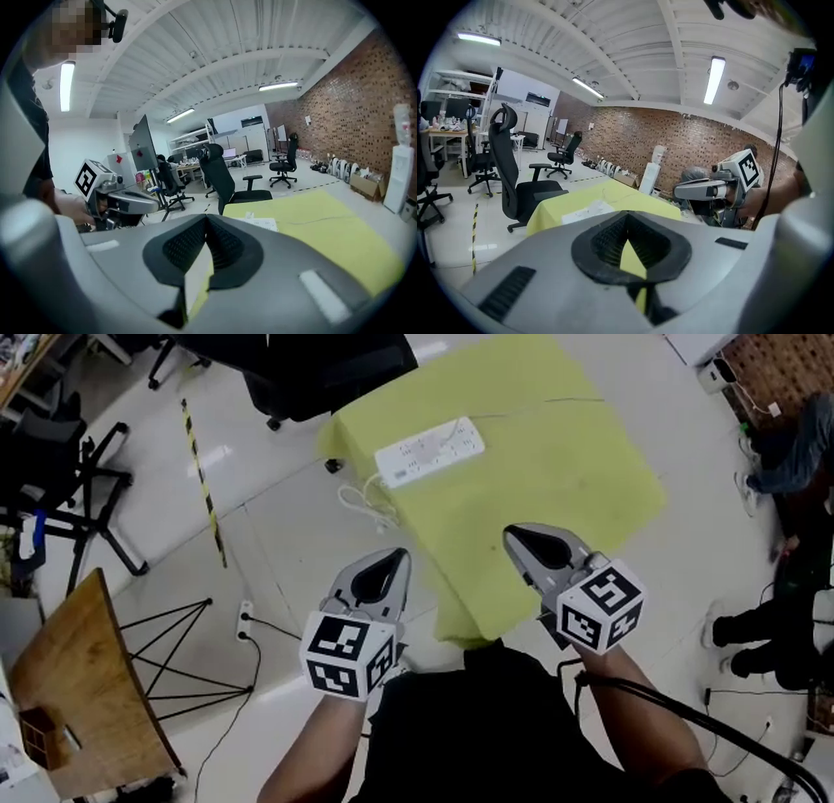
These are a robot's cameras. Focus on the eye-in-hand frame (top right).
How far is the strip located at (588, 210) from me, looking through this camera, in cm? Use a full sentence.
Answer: The range from the camera to the strip located at (588, 210) is 36.1 cm.
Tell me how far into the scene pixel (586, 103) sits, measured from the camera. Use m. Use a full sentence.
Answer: Seen from the camera, pixel (586, 103) lies at a depth of 4.168 m.
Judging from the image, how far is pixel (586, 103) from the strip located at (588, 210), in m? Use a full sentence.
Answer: The segment joining pixel (586, 103) and the strip located at (588, 210) has a length of 5.130 m.
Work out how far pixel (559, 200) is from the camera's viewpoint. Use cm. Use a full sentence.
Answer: Pixel (559, 200) is at a depth of 39.4 cm.
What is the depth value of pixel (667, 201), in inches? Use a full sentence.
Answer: Pixel (667, 201) is at a depth of 93.2 in.
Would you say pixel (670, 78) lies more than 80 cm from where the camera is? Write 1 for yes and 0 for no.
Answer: 1
